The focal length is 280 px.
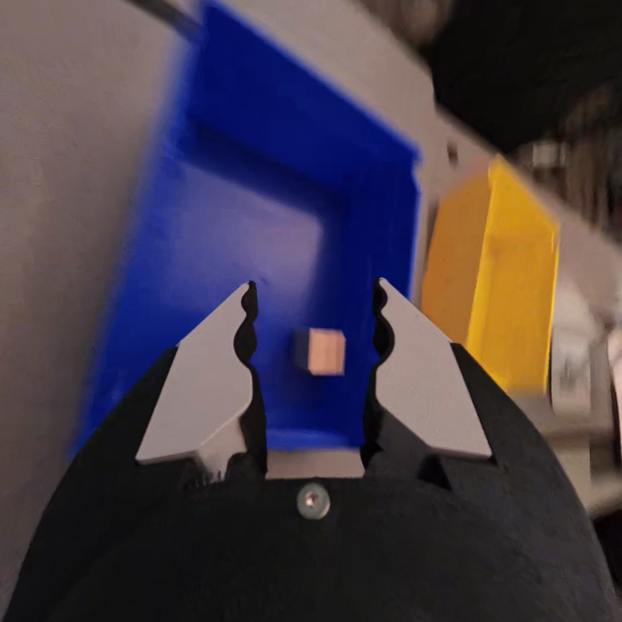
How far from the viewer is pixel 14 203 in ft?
0.672

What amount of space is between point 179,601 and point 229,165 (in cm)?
30.7

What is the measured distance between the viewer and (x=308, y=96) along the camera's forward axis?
0.229 meters

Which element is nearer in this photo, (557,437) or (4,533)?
(4,533)

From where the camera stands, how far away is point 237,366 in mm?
84

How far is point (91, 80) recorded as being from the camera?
0.228 meters

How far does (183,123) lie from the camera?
25.2 cm

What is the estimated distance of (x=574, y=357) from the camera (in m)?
0.709

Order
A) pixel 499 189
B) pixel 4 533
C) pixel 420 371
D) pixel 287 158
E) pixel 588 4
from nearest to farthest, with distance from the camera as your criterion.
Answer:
pixel 420 371, pixel 4 533, pixel 287 158, pixel 499 189, pixel 588 4

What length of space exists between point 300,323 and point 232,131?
0.203m

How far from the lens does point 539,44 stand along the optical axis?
20.20 inches

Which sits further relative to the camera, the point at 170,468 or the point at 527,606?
the point at 170,468

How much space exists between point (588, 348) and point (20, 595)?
1072 mm

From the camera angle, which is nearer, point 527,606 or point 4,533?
point 527,606

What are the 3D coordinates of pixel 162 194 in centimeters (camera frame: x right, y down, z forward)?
(-13.1, -10.3, 24.8)

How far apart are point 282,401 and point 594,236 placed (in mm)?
1101

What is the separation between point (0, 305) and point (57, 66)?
0.188 m

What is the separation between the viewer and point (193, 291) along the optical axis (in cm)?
25.7

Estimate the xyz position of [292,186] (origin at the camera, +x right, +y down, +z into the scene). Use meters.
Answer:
(-0.021, -0.140, 0.311)

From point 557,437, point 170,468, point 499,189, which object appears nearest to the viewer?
point 170,468

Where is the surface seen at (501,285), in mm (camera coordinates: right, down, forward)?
(368, -50, 531)

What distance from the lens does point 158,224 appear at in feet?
0.802

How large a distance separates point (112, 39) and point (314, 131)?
18.3cm
